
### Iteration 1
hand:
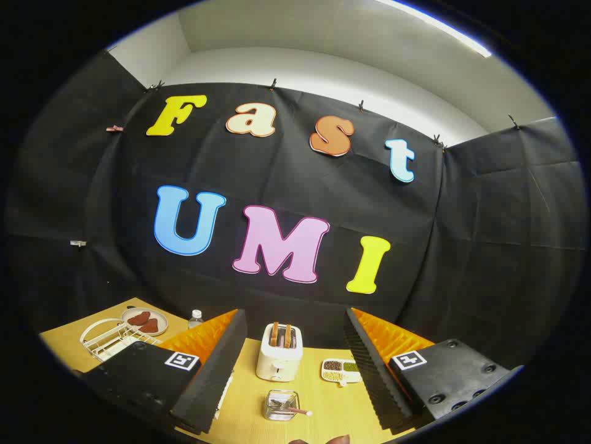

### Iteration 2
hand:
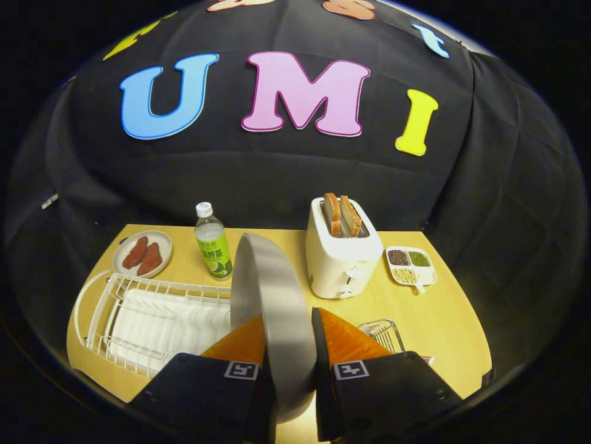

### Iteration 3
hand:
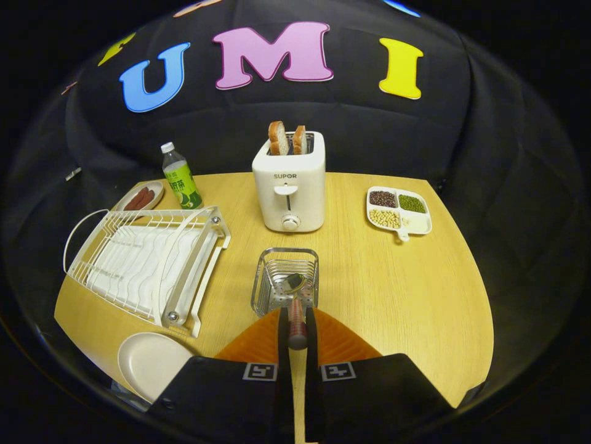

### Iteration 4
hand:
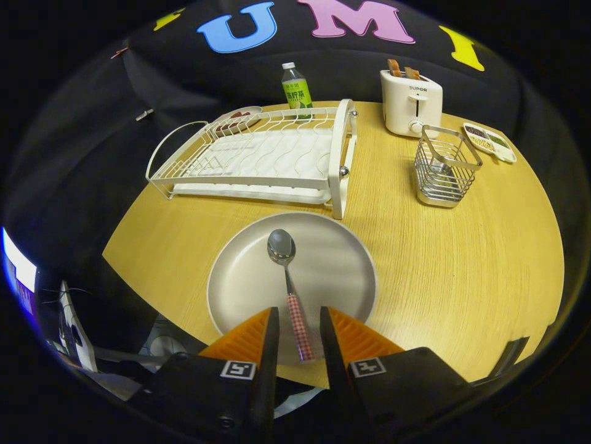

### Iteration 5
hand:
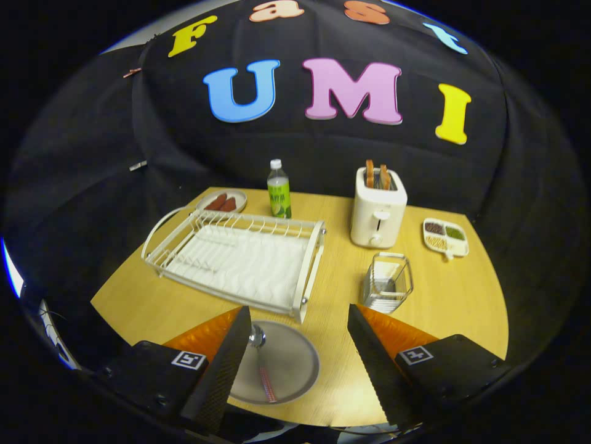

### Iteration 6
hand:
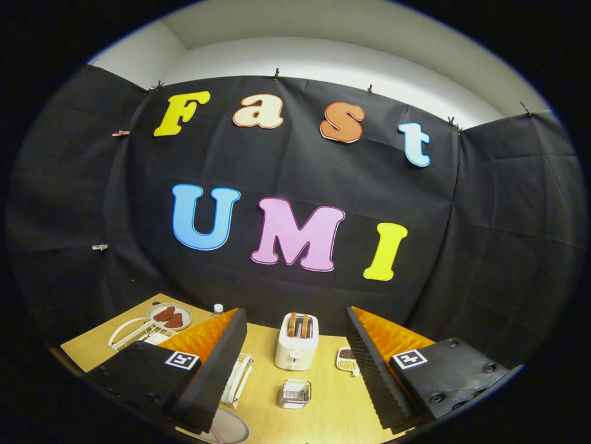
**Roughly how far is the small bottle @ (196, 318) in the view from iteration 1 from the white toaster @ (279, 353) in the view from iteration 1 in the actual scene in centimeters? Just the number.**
26.4

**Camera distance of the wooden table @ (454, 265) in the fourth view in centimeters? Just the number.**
17.9

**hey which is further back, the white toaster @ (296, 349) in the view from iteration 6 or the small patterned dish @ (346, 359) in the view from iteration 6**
small patterned dish

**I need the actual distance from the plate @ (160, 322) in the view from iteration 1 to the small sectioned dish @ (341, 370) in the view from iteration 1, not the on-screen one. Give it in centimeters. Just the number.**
70.3

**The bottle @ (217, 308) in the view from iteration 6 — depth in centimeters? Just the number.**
54.3

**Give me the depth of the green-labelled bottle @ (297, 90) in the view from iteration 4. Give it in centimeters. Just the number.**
37.5

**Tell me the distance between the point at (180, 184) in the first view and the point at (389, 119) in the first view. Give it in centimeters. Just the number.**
111.5

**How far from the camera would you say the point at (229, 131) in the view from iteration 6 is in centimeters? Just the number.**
75.7

